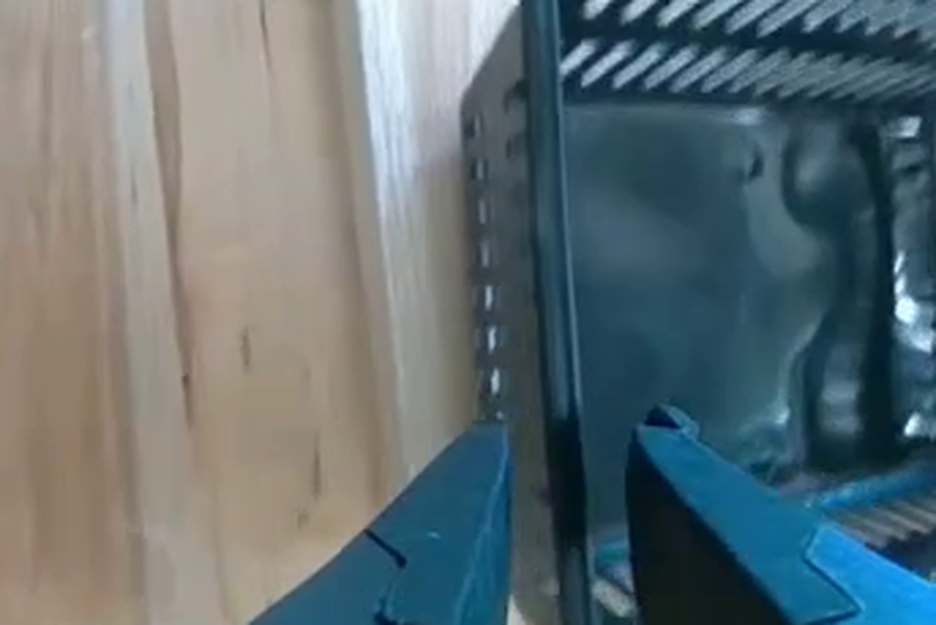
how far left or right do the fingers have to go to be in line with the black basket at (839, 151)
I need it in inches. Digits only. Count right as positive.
2.8
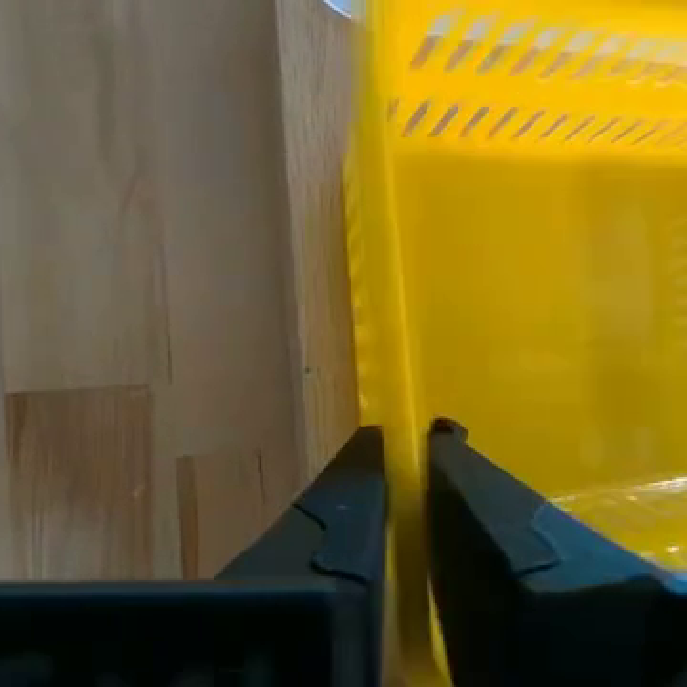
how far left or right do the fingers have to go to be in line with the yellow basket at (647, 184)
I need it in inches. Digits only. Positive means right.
3.8
